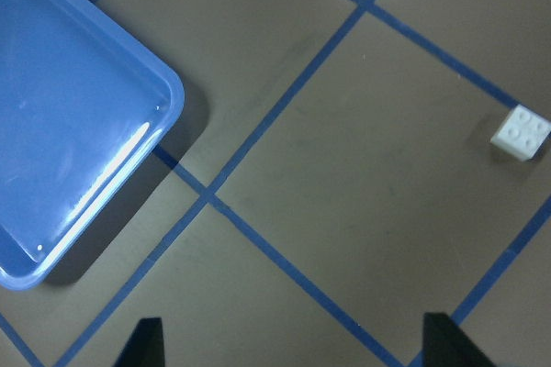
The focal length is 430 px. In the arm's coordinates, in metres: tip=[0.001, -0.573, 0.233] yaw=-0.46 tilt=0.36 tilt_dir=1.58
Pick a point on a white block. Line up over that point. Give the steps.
White block: pixel (523, 130)
Going straight down, the gripper lands at: (317, 287)
Offset right in the picture ≈ 0.177 m
Offset up in the picture ≈ 0.125 m
Picture right, in the arm's axes = (cos(yaw), sin(yaw)) = (cos(-0.46), sin(-0.46)) = (0.896, -0.444)
Picture up, in the arm's axes = (-sin(yaw), cos(yaw)) = (0.444, 0.896)
Move = offset right × picture right + offset up × picture up = 0.177 × (0.896, -0.444) + 0.125 × (0.444, 0.896) = (0.214, 0.033) m
Target = tip + move = (0.001, -0.573) + (0.214, 0.033) = (0.215, -0.540) m
Distance to move = √(0.214² + 0.033²) = 0.217 m
Already lined up (within 0.02 m)? 0.217 ≥ 0.02, so no
